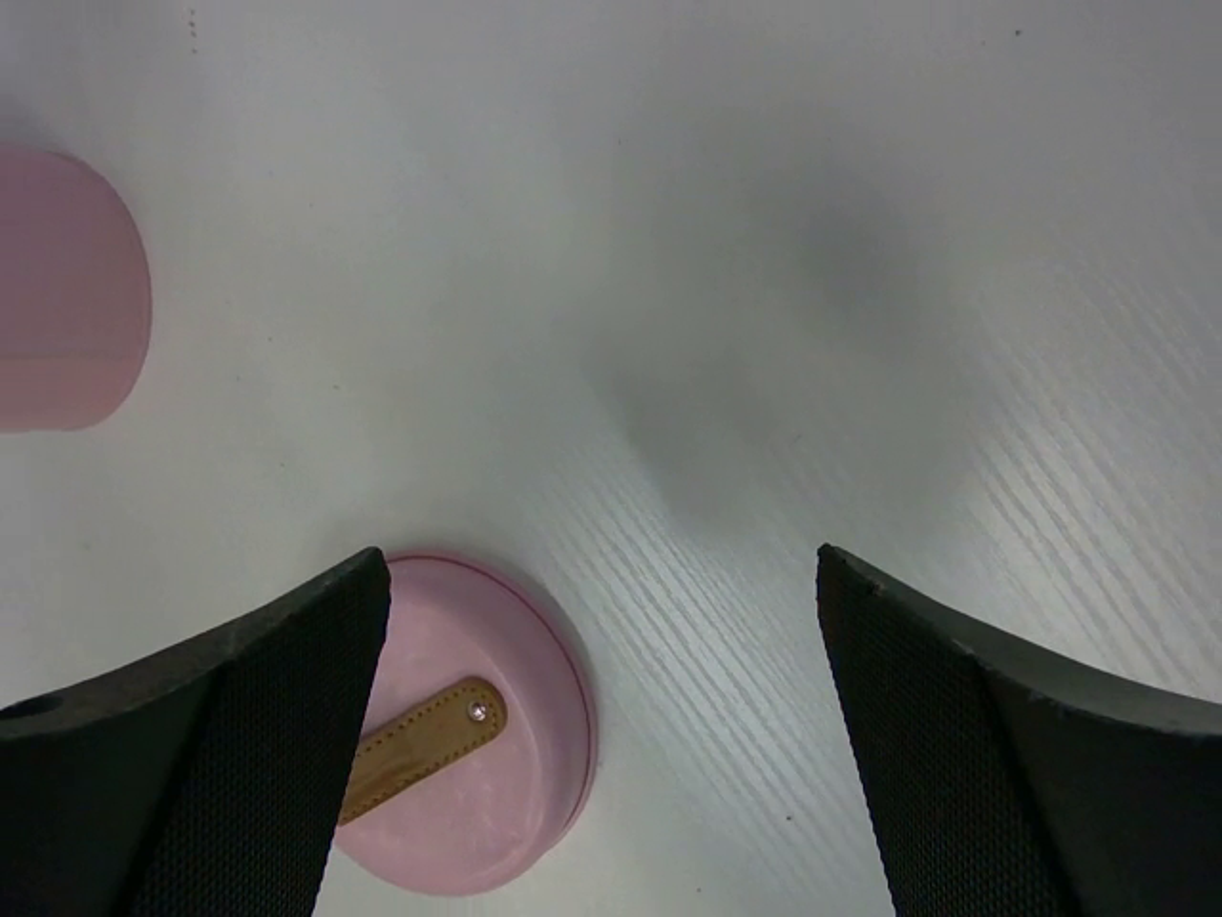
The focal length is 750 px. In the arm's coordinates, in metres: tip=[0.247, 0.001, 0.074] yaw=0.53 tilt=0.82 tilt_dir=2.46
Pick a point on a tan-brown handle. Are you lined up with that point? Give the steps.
Tan-brown handle: pixel (422, 742)
Going straight down, the gripper lands at: (682, 509)
Gap right in the image ≈ -0.070 m
Gap up in the image ≈ -0.069 m
Image right, in the arm's axes = (cos(yaw), sin(yaw)) = (cos(0.53), sin(0.53)) = (0.863, 0.506)
Image up, in the arm's axes = (-sin(yaw), cos(yaw)) = (-0.506, 0.863)
Move = gap right × image right + gap up × image up = -0.070 × (0.863, 0.506) + (-0.069) × (-0.506, 0.863) = (-0.025, -0.095) m
Target = tip + move = (0.247, 0.001) + (-0.025, -0.095) = (0.222, -0.094) m
Length of the move = √((-0.025)² + (-0.095)²) = 0.098 m
Lined up (within 0.02 m)? 0.098 ≥ 0.02, so no
